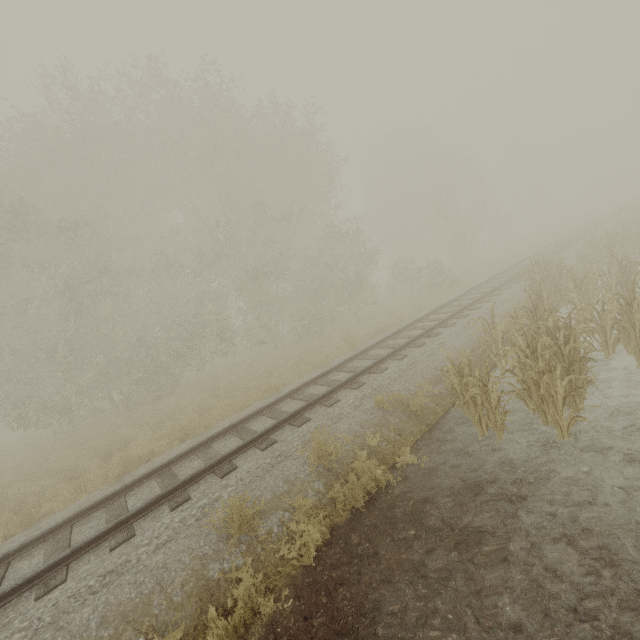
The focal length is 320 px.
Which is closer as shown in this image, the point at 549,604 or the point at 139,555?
the point at 549,604

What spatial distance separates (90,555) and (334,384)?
6.34m

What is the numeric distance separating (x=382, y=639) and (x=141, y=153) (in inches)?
945

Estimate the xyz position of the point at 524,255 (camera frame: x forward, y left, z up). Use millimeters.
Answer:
(24359, -15567, 4910)

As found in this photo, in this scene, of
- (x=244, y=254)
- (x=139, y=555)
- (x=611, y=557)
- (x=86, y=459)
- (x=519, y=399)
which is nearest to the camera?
(x=611, y=557)

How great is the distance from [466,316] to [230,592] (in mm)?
11029

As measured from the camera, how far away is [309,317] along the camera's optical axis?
21.0 meters

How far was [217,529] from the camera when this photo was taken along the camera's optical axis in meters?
5.25

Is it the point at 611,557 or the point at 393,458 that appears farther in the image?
the point at 393,458

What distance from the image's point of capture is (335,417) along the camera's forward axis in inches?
303

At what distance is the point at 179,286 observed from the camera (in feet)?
61.4

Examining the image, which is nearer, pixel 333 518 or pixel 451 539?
pixel 451 539

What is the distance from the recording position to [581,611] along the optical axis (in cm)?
319

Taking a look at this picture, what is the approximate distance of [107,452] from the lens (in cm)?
1138

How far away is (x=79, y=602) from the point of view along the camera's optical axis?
15.3ft

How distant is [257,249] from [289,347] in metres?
6.16

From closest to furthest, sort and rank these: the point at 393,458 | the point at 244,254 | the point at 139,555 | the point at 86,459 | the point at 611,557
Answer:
the point at 611,557
the point at 139,555
the point at 393,458
the point at 86,459
the point at 244,254

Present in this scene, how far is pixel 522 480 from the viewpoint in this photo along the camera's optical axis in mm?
4961

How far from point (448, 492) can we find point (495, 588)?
158cm

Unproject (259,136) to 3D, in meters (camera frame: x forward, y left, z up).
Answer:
(20.69, 3.91, 11.86)
